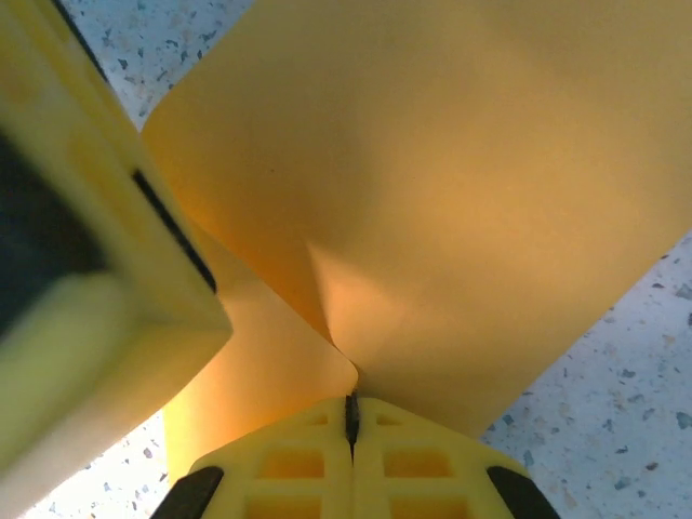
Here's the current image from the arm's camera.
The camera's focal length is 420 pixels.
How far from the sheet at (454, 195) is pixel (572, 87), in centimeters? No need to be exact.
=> 3 cm
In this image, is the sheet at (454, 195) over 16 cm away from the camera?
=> no
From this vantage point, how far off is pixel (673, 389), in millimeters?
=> 86 mm
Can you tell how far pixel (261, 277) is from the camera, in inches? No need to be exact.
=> 4 in
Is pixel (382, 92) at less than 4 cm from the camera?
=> no
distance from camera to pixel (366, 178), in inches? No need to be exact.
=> 4 in
